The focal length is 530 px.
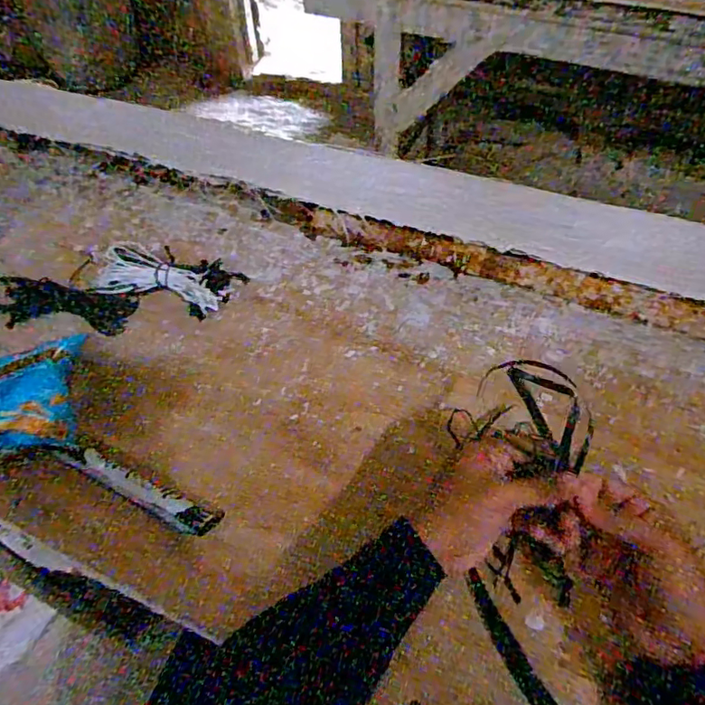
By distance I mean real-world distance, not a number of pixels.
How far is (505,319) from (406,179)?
0.671 feet

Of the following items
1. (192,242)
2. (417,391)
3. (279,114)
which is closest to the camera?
(417,391)

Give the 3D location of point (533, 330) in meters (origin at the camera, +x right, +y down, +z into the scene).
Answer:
(0.196, -0.024, 0.578)

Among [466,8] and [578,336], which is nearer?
[578,336]

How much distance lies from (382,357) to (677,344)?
0.309 meters

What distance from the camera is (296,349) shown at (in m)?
0.564

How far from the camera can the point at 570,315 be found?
58.4cm

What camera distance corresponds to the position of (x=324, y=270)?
25.43 inches

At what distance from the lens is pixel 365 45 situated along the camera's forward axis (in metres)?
1.485

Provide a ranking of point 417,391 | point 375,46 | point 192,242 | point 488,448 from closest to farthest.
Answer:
point 488,448 < point 417,391 < point 192,242 < point 375,46

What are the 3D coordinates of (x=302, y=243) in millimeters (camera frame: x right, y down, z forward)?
(-64, -139, 682)

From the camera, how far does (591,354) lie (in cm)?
55.0

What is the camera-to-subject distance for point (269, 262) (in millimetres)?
659

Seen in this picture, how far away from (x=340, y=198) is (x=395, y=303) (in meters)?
0.152

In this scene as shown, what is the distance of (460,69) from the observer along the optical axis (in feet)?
4.671

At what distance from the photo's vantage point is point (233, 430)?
493 millimetres

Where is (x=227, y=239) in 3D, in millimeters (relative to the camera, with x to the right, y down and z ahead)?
(-162, -146, 688)

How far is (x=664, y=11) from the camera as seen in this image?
1163mm

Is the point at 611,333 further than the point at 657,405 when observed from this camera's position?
Yes

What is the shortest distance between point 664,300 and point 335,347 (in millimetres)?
347

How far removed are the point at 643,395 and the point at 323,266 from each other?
0.376 meters

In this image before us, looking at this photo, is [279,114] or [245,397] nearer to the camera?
[245,397]

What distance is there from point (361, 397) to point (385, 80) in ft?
4.238
